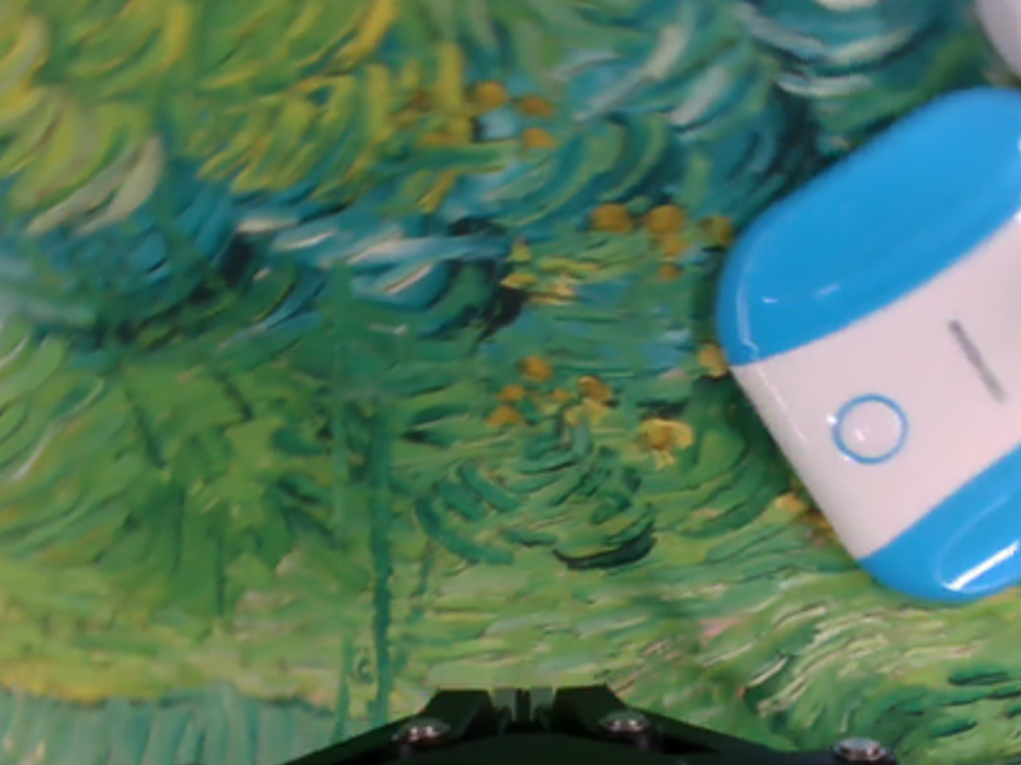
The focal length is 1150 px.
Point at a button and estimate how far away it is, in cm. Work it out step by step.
Pixel: (871, 425)
Edge pixels: (834, 436), (904, 422)
Span in pixels = sqrt((904 - 834)**2 + (436 - 422)**2) = 71 px
Actual span ~ 2.7 cm
Depth = focal length * actual span / span in pixels = 1150 * 2.7 / 71 = 43.7 cm
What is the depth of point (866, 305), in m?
0.435
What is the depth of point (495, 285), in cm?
44.9
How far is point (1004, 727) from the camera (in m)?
0.479
